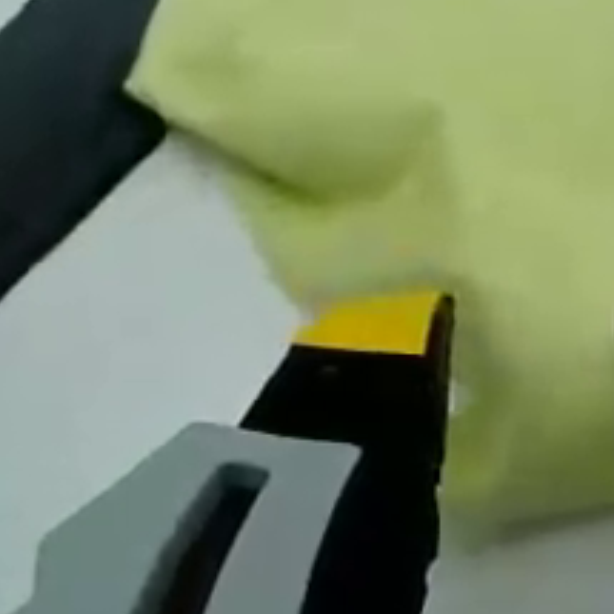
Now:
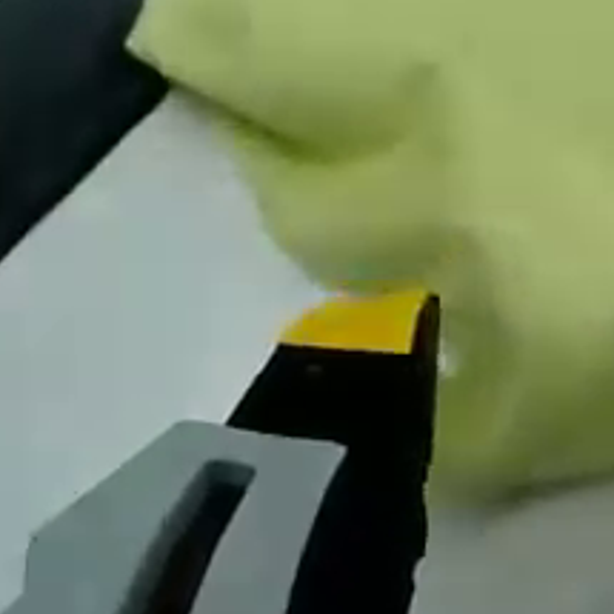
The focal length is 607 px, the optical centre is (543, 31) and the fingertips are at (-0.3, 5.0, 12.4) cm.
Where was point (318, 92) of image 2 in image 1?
[316, 136]
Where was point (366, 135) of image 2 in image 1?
[363, 178]
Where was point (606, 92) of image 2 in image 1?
[600, 135]
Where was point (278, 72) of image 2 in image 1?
[276, 116]
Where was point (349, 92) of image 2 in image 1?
[346, 136]
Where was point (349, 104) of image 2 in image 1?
[346, 147]
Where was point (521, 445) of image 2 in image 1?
[520, 480]
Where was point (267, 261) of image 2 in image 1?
[264, 300]
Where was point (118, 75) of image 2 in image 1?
[117, 117]
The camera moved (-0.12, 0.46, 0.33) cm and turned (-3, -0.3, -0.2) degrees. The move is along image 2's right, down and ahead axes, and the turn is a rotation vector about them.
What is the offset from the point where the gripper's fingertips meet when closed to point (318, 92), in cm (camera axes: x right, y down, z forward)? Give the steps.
In image 1: (316, 136)
Lens distortion: too large to triangulate
Estimated depth ≈ 17.7 cm
Right of the camera ≈ -6.9 cm
Down from the camera ≈ 1.9 cm
From the fingertips = (right, down, depth) - fingertips = (-6.9, 1.9, 17.7) - (-0.3, 5.0, 12.4) = (-6.6, -3.1, 5.3) cm
Between the fingers? no
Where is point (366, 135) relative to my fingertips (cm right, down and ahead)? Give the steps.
In image 1: (363, 178)
Lens distortion: too large to triangulate
Estimated depth ≈ 17.4 cm
Right of the camera ≈ -5.3 cm
Down from the camera ≈ 3.1 cm
From the fingertips = (right, down, depth) - fingertips = (-5.3, 3.1, 17.4) - (-0.3, 5.0, 12.4) = (-5.0, -1.9, 5.0) cm
Between the fingers? no
